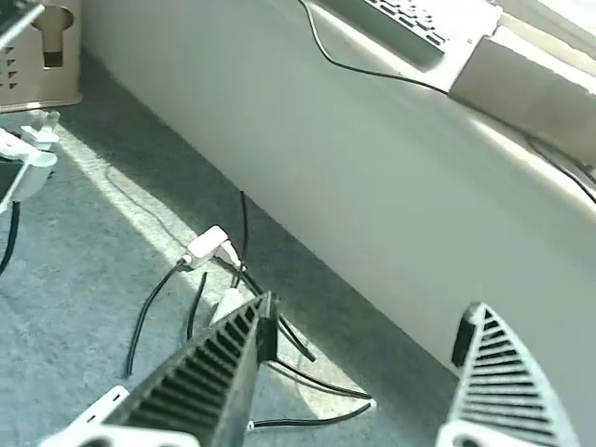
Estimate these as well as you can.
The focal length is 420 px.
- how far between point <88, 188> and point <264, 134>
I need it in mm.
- 212 mm
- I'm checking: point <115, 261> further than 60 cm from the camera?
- No
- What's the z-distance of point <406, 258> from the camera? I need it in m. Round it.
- 0.46 m
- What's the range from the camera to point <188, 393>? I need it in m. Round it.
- 0.09 m
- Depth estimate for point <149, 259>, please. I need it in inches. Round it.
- 18 in
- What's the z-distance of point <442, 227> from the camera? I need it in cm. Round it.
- 42 cm
